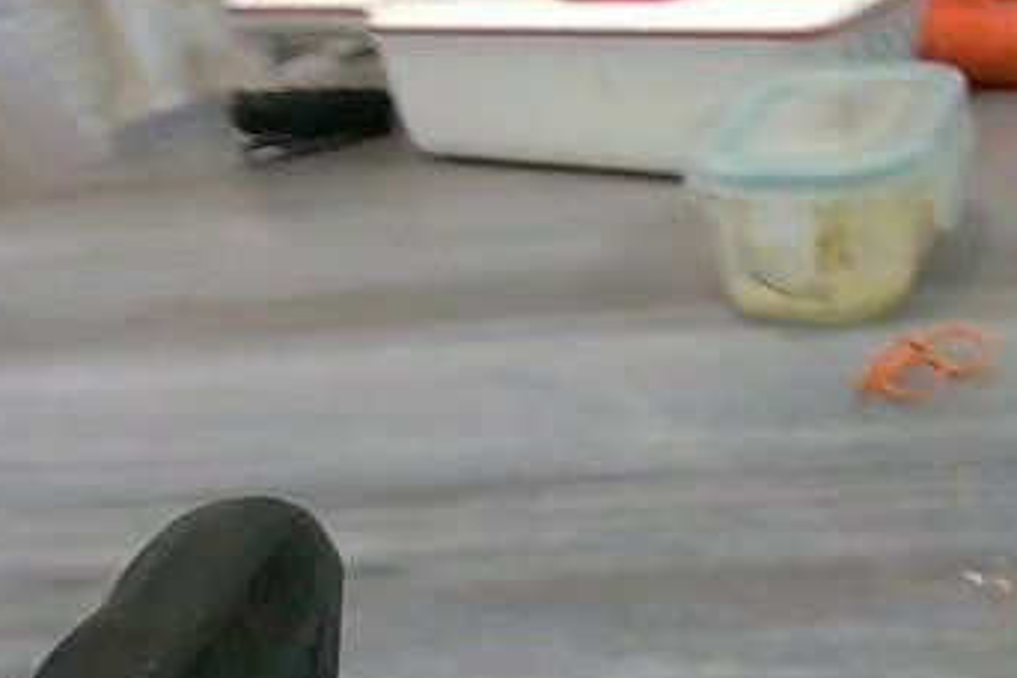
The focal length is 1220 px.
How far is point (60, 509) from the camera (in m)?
0.27
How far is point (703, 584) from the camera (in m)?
0.21
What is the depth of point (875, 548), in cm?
21.3
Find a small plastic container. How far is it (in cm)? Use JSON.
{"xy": [831, 173], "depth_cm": 28.0}
